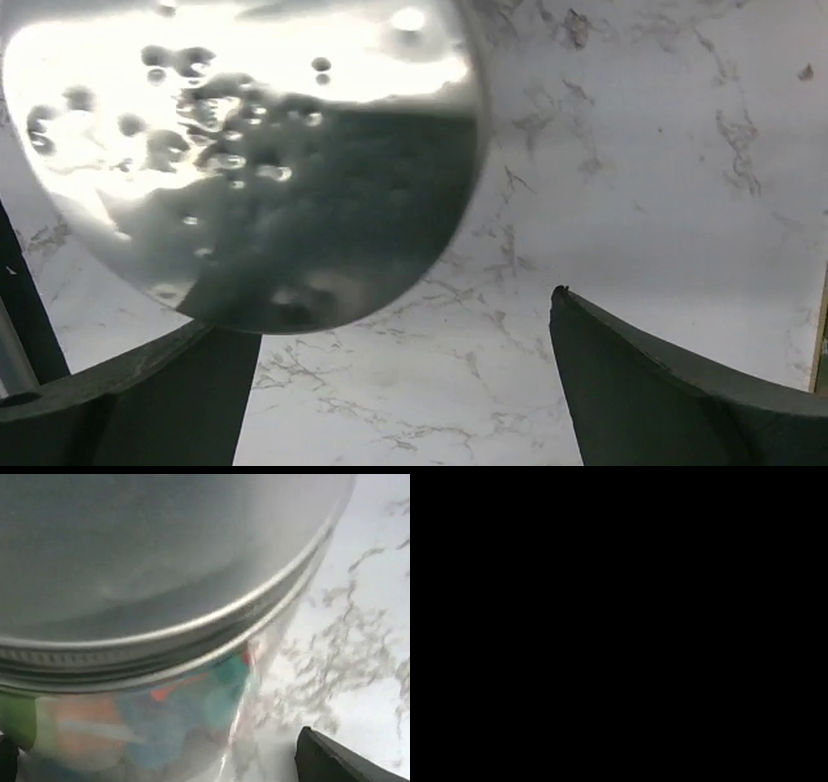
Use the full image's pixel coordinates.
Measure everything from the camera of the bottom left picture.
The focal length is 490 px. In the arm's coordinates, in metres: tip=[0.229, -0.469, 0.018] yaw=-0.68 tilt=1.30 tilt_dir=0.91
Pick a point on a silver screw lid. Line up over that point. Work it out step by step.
Silver screw lid: pixel (67, 509)
Where the gripper would land: (155, 745)
Error right in the picture ≈ -0.005 m
Error up in the picture ≈ 0.004 m
Picture right, in the arm's axes = (cos(yaw), sin(yaw)) = (cos(-0.68), sin(-0.68)) = (0.778, -0.629)
Picture up, in the arm's axes = (-sin(yaw), cos(yaw)) = (0.629, 0.778)
Move = error right × picture right + error up × picture up = -0.005 × (0.778, -0.629) + 0.004 × (0.629, 0.778) = (-0.001, 0.006) m
New position = tip + move = (0.229, -0.469) + (-0.001, 0.006) = (0.228, -0.463) m
Distance to move = √((-0.001)² + 0.006²) = 0.006 m
Lined up to begin with (within 0.02 m)? 0.006 < 0.02, so yes
